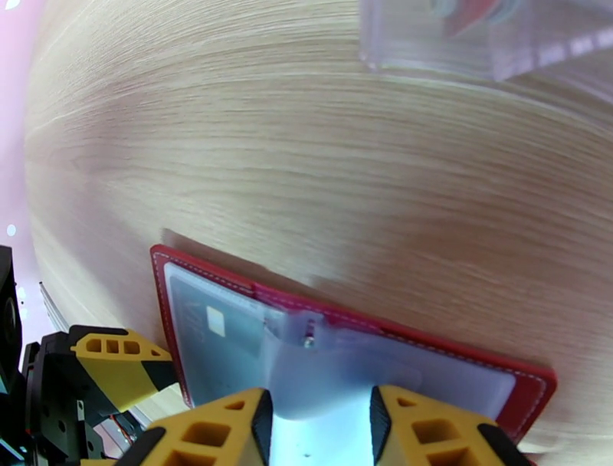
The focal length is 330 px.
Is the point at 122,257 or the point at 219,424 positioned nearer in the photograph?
the point at 219,424

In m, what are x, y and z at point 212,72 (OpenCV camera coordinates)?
(-0.036, -0.058, 0.095)

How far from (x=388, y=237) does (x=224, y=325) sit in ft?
0.218

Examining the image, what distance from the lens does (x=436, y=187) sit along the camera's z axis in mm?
73

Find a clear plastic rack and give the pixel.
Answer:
[491,39]

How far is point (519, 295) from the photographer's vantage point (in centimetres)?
6.8

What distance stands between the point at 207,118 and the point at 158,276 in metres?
0.071

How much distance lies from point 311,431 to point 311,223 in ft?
0.263

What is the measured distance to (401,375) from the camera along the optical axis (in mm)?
86

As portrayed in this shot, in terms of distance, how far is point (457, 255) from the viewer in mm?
74

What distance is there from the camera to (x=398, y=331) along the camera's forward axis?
86 millimetres

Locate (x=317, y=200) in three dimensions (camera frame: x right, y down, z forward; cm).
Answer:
(0.0, -1.1, 8.9)

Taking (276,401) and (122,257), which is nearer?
(276,401)

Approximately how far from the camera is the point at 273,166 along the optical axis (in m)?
0.094

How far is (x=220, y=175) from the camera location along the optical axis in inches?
4.14

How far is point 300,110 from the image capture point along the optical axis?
84 millimetres

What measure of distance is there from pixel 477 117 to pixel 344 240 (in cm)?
4.8
